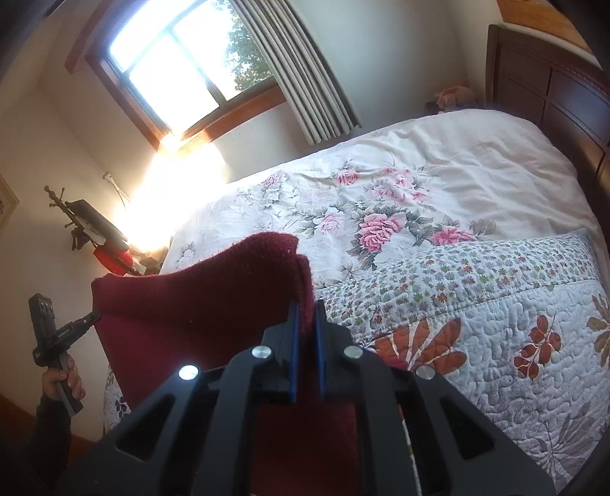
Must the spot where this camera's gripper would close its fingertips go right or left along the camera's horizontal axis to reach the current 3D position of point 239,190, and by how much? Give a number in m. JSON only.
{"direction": "left", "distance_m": 0.358}

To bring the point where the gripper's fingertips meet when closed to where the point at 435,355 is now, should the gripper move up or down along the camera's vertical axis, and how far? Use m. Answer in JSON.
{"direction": "down", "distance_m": 0.099}

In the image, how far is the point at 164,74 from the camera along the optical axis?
1278 mm

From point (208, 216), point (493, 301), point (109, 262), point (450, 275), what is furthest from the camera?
point (109, 262)

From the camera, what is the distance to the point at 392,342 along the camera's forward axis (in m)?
0.284

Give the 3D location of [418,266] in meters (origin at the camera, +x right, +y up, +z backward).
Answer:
(0.170, -0.025, -0.330)

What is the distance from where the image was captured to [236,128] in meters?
1.602

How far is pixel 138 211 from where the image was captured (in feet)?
7.279

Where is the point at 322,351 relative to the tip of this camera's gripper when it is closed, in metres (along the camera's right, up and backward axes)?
(0.004, 0.000, 0.050)

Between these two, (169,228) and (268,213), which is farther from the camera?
(169,228)

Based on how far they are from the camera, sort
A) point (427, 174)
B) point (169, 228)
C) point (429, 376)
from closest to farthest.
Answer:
point (429, 376) < point (427, 174) < point (169, 228)

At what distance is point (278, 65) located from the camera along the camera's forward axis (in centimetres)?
109.8

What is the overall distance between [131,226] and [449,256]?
2888 mm

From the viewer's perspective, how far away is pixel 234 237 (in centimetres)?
99.2

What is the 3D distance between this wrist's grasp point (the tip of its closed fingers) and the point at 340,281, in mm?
472

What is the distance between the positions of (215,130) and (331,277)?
166.3 cm

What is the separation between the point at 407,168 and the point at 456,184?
0.191 meters

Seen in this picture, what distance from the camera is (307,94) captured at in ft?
4.096

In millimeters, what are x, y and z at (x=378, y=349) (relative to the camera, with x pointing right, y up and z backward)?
(97, -135, -290)

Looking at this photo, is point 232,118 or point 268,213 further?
point 232,118

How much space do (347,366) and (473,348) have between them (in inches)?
10.21

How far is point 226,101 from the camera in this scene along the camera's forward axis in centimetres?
150.6

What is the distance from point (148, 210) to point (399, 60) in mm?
2853

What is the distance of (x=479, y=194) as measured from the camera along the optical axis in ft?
1.569

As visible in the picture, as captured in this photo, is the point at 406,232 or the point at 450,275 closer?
the point at 450,275

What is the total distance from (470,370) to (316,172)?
89.4cm

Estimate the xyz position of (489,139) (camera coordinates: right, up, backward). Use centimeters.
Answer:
(57.2, 35.0, -50.5)
